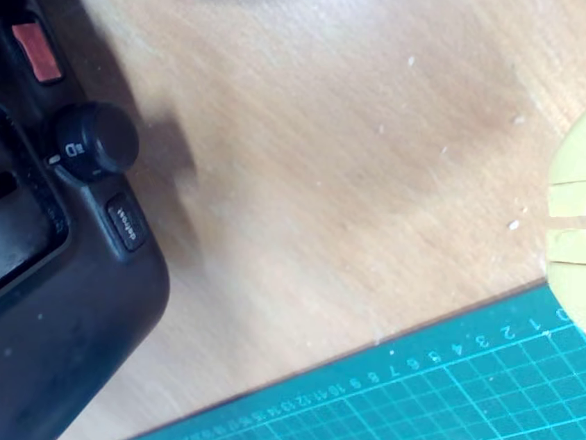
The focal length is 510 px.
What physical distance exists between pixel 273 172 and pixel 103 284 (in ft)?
0.349

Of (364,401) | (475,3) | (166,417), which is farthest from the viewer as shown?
(166,417)

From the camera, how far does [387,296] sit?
0.977 ft

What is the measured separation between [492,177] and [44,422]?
225 mm

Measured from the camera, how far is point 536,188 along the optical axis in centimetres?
24.4

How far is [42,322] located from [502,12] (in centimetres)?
22.7

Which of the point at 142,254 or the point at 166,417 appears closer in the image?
the point at 142,254

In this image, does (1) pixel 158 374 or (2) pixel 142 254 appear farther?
(1) pixel 158 374

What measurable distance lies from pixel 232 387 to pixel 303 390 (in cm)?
5.9

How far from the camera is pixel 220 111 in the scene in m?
0.280

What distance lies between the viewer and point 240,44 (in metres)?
0.260

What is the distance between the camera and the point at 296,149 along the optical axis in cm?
27.5

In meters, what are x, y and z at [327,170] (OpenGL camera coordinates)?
(0.018, 0.026, -0.275)

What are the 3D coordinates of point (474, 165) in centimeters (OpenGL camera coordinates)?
(8.3, 2.5, -24.8)

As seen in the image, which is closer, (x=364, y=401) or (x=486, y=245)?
(x=486, y=245)

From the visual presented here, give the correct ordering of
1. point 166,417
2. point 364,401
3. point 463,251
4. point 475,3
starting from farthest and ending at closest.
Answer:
point 166,417 → point 364,401 → point 463,251 → point 475,3

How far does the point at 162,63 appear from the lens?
0.279 meters

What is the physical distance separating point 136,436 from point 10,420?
28.3cm

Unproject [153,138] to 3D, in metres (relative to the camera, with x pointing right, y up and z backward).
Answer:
(-0.082, 0.048, -0.303)

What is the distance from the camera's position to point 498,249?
0.863 feet

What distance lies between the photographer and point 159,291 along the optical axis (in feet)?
0.949

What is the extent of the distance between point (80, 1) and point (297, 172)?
148mm

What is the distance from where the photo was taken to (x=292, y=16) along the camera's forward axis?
245mm
